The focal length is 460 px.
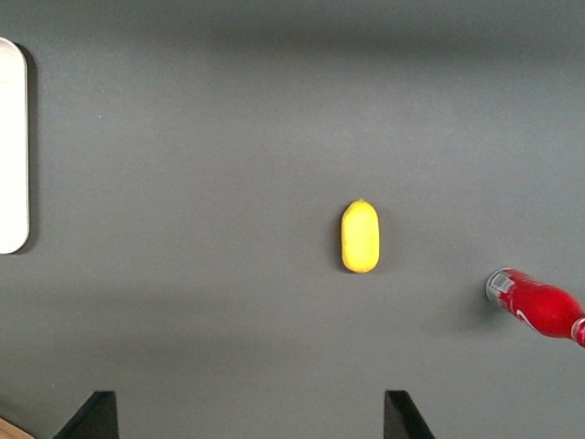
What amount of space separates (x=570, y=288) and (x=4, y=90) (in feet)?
2.47

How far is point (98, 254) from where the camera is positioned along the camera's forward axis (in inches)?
22.42

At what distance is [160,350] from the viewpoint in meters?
0.58

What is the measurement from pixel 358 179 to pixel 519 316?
0.24 metres

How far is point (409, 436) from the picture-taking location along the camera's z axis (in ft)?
0.35

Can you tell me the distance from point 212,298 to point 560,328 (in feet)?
1.28

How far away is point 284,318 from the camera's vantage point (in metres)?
0.58

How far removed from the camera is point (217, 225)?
1.871ft

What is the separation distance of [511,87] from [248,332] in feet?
1.46

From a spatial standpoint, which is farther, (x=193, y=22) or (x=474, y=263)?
(x=474, y=263)

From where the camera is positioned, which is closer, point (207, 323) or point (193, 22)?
point (193, 22)

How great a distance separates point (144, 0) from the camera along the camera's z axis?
1.780 feet

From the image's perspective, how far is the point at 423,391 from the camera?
598 mm

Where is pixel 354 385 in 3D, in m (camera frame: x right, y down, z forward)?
(0.083, 0.221, 0.595)

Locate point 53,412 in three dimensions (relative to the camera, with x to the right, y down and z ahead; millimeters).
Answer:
(-326, 263, 588)

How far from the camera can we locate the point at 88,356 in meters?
0.58
